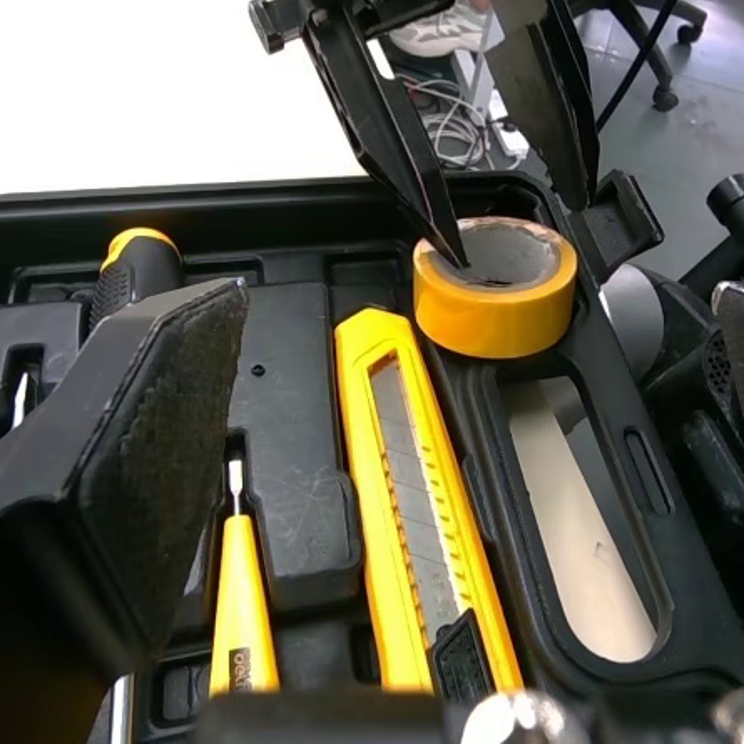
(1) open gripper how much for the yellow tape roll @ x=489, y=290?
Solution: 4.9 centimetres
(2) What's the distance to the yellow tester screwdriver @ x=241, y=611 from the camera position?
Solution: 15.2 centimetres
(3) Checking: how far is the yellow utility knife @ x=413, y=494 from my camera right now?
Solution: 17.9 centimetres
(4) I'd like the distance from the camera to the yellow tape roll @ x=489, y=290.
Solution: 19.6 centimetres
